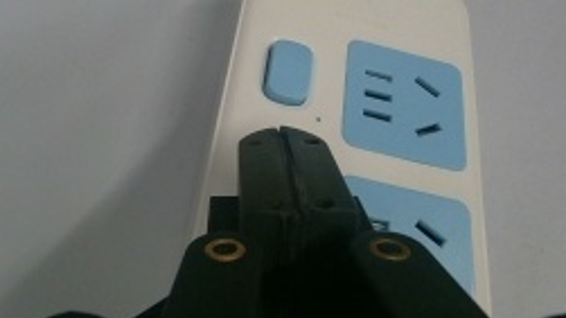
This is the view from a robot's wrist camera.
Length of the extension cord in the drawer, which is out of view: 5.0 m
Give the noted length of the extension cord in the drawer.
The extension cord in the drawer is noted as 5.0 m long.
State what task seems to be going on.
The gripper seems to be reaching toward the power strip, perhaps to press its switch.
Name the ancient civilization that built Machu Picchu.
The Inca
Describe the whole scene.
A white power strip with light blue socket panels and a light blue switch lies on a plain grey surface. A dark gripper with its jaws closed reaches in from the bottom of the view, in front of the strip.
Does a 30 millimeters opening suffice to grasp the blue switch at pixel (289, 73) across its width? True or false?
True.
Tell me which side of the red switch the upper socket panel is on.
The switch is blue; the panel is to its right.
